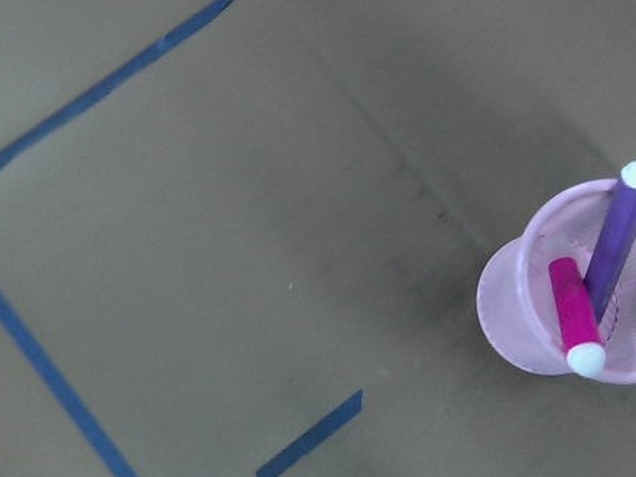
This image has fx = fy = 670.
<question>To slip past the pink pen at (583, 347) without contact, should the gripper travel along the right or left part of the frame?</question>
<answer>Left.</answer>
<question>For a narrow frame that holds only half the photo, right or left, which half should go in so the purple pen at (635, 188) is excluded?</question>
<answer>Left.</answer>
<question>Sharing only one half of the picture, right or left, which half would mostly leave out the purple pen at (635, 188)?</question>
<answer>Left.</answer>
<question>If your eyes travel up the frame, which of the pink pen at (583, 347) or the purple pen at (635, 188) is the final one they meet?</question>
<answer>The purple pen.</answer>
